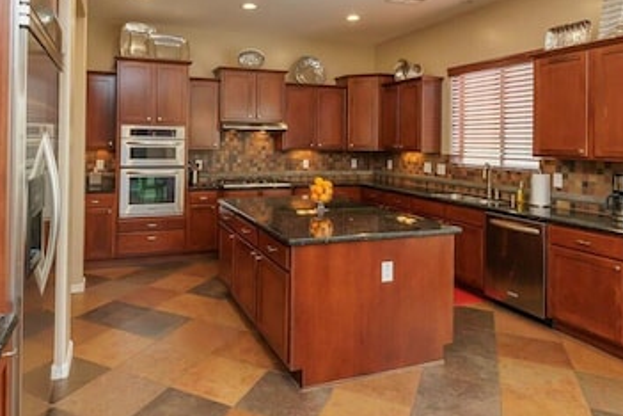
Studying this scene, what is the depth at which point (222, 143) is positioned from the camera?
6.12 m

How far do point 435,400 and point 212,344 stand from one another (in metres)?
1.49

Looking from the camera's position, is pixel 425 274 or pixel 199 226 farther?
pixel 199 226

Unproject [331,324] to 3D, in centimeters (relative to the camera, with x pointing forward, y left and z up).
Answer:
(285, -9, -67)

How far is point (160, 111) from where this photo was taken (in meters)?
5.04

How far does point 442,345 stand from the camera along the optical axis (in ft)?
10.8

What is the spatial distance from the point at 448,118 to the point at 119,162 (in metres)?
3.97

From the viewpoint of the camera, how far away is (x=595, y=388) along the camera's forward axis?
3.05 m

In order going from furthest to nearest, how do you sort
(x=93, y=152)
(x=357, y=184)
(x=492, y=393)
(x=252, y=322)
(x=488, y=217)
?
1. (x=357, y=184)
2. (x=93, y=152)
3. (x=488, y=217)
4. (x=252, y=322)
5. (x=492, y=393)

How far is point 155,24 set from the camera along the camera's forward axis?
545 cm

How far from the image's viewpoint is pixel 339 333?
289 cm

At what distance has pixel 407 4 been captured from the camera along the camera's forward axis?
4824 mm

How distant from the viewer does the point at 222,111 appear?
18.6 ft

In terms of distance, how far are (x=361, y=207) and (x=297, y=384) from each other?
1565 mm

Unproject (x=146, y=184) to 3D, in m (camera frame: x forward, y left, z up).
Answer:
(5.07, 1.95, 0.30)

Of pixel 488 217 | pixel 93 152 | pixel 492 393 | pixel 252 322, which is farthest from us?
pixel 93 152

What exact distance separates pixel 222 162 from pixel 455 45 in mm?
3362

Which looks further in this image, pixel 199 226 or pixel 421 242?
pixel 199 226

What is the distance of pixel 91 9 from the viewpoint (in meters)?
4.74

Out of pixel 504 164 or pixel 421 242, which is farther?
pixel 504 164

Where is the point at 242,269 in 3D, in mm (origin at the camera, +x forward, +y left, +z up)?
(3670, 579, -463)

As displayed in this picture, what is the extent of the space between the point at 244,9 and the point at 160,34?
120 cm

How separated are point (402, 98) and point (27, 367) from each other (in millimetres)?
5256
